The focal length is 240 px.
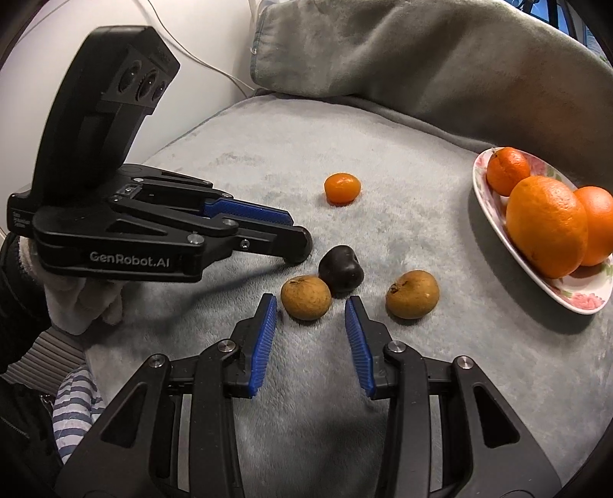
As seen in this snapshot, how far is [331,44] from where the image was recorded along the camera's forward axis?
245mm

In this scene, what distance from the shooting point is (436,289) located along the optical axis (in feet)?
0.35

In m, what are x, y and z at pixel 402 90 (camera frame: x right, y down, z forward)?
(0.123, -0.199, 0.245)

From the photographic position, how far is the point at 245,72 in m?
0.37

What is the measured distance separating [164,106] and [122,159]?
0.30 metres

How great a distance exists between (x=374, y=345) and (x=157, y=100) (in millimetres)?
181

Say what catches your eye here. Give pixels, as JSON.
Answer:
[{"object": "thin white cable", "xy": [199, 61]}, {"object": "pale wall", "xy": [215, 46]}]

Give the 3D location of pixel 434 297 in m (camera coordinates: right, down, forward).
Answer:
(0.065, 0.029, 0.106)

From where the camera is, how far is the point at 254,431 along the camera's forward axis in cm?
8.9

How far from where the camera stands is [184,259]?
81 millimetres

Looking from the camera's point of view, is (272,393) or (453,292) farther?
(453,292)

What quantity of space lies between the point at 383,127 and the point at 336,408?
0.28 metres

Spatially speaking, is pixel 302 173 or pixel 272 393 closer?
pixel 272 393

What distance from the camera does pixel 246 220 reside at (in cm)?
11.9

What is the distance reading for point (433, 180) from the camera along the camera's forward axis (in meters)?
0.19

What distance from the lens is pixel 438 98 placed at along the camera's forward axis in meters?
0.21

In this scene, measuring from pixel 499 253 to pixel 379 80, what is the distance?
0.841ft

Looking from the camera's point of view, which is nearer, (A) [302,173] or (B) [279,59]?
(A) [302,173]
